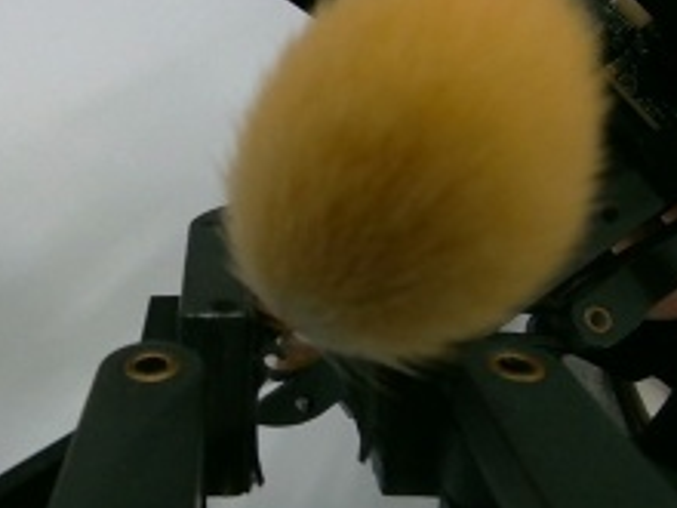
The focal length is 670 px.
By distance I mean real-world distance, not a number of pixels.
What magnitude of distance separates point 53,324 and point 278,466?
3.65 inches

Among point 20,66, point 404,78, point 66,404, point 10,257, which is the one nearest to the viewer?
point 404,78

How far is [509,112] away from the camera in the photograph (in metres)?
0.060

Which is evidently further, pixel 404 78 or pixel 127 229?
pixel 127 229

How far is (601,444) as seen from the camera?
0.066 metres

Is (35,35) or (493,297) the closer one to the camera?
(493,297)

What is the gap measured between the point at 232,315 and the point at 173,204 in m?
0.214

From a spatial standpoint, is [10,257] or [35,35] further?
[35,35]

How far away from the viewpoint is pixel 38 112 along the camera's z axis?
11.03 inches

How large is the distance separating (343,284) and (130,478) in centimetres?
2.6

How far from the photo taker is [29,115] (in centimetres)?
27.5

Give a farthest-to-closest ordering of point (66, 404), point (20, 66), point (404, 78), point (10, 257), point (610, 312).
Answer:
point (20, 66) → point (10, 257) → point (66, 404) → point (610, 312) → point (404, 78)

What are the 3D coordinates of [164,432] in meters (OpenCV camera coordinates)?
(-0.017, 0.017, 0.063)

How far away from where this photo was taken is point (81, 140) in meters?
0.283

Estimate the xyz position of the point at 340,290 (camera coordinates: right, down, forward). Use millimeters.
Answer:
(0, 4, 66)

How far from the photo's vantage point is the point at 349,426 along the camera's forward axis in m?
0.264

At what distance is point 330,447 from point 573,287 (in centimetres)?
14.1

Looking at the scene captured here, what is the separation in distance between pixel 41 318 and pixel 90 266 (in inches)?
1.23

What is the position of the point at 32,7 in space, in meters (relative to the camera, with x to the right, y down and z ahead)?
(-0.160, -0.129, 0.324)

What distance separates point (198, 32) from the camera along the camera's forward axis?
0.387 metres

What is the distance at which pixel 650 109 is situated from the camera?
0.141 metres

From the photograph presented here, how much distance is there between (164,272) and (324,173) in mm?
213

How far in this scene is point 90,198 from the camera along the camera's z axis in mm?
266
